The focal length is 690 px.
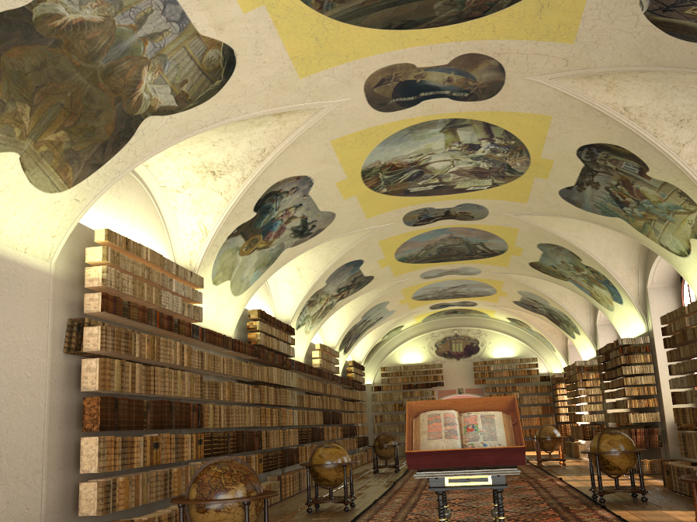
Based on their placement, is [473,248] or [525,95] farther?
[473,248]

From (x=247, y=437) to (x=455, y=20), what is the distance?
10196 millimetres

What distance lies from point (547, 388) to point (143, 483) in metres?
29.1

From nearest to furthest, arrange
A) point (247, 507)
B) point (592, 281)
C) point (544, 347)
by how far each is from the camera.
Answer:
point (247, 507)
point (592, 281)
point (544, 347)

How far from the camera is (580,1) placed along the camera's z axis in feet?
31.1

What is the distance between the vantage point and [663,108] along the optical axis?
11864 mm

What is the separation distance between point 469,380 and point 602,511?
25.8m

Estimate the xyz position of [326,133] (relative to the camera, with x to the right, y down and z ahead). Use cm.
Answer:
(-42, -242, 1318)

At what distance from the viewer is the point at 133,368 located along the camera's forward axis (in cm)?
1063

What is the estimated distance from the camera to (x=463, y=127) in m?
13.9

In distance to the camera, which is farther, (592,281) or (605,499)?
(592,281)

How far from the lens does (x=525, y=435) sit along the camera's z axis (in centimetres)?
3573

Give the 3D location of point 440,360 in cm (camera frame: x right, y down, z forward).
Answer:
(511, 553, 3807)

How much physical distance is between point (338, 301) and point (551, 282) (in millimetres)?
8565

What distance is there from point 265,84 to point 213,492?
6230 millimetres

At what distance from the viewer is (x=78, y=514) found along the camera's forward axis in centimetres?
932

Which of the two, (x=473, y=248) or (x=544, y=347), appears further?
(x=544, y=347)

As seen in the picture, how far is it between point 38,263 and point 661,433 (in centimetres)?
1729

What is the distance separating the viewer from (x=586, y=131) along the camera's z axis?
13119 mm

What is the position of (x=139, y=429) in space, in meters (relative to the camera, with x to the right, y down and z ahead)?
(-3.25, 2.62, 10.61)

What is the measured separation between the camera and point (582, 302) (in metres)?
27.5

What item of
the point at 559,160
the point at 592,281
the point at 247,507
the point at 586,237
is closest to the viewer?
the point at 247,507

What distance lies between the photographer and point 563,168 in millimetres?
15173
